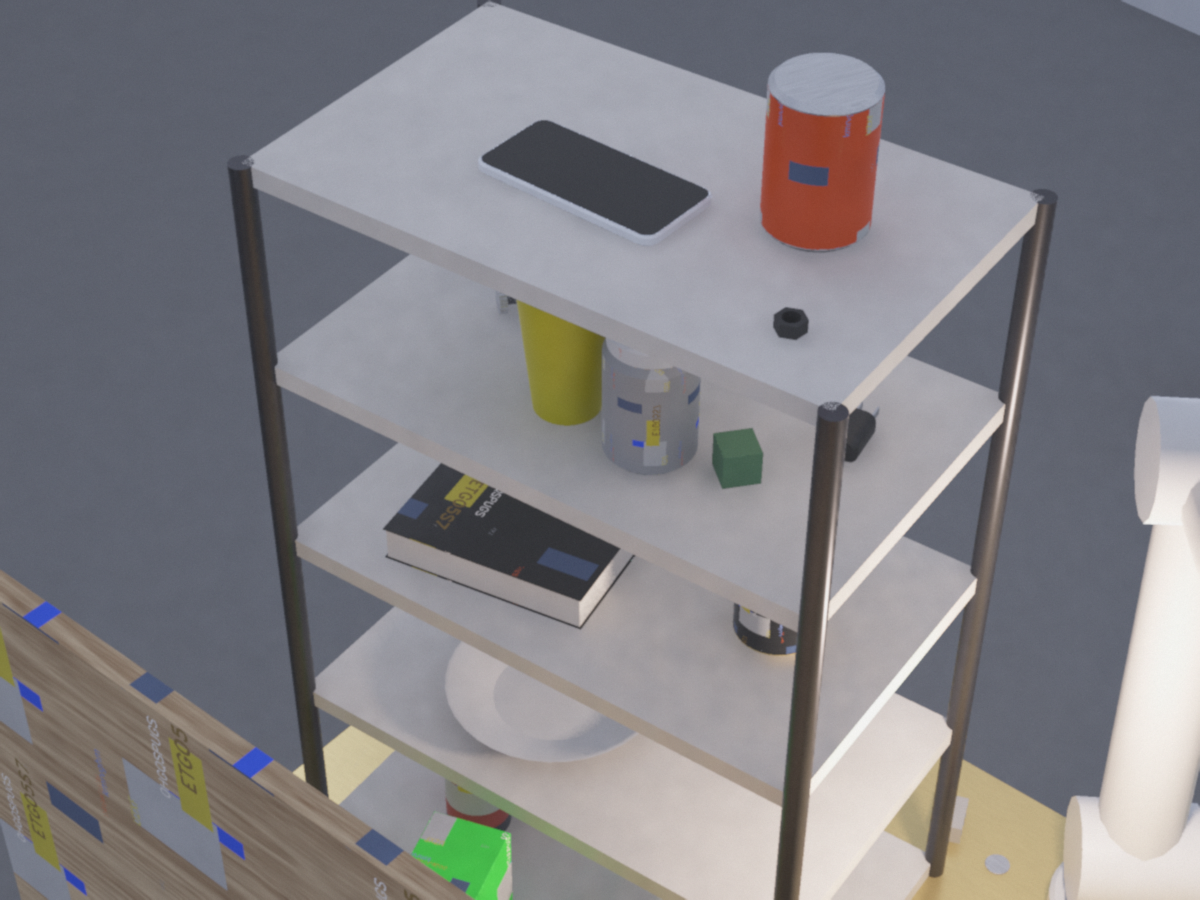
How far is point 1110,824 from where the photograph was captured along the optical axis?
1755mm

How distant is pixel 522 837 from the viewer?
1.910 metres

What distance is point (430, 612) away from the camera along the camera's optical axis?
163.7cm

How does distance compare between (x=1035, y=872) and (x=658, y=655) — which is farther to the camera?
(x=1035, y=872)

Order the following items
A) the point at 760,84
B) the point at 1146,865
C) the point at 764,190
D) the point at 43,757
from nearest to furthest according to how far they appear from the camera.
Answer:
the point at 764,190 → the point at 43,757 → the point at 1146,865 → the point at 760,84

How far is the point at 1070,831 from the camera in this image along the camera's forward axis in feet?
5.971

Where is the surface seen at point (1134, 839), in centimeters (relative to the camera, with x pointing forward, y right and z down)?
(174.5, 43.7, 31.8)

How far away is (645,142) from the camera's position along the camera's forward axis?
1.496 meters

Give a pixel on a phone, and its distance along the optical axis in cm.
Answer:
(596, 182), 144.2 cm

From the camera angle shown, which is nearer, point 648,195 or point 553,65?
point 648,195

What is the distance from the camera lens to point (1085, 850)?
1.757 meters

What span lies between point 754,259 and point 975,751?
5.817 feet

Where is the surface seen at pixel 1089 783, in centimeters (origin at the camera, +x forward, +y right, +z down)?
(297.4, 68.1, 46.4)

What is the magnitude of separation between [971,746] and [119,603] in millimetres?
1286

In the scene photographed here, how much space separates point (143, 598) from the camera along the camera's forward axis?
10.653 feet

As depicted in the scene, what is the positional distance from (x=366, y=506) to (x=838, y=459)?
21.88 inches

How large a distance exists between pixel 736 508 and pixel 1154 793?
0.490m

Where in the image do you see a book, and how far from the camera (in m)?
[503,548], 1.644 m

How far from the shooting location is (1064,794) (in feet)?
9.705
